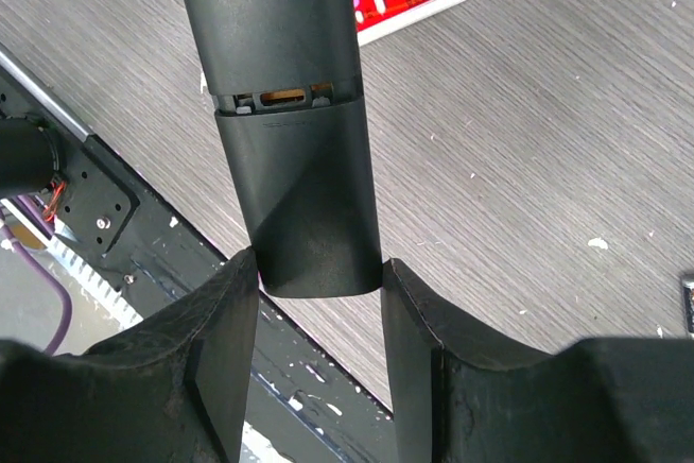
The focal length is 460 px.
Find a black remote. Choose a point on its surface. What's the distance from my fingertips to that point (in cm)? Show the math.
Where the fingertips would meet: at (321, 261), depth ~ 14.9 cm
Black remote: at (297, 113), depth ~ 11.4 cm
Forward = object depth - fingertip depth = 11.4 - 14.9 = -3.5 cm
Right of the fingertips ~ -0.5 cm
Down from the fingertips ~ -4.1 cm
Total distance = sqrt(forward**2 + right**2 + down**2) = sqrt((-3.5)**2 + (-0.5)**2 + (-4.1)**2) = 5.4 cm
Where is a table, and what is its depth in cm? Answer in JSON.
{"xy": [568, 113], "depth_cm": 25.8}
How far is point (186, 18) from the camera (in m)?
0.32
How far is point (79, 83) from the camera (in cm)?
36.7
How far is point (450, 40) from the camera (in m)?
0.27
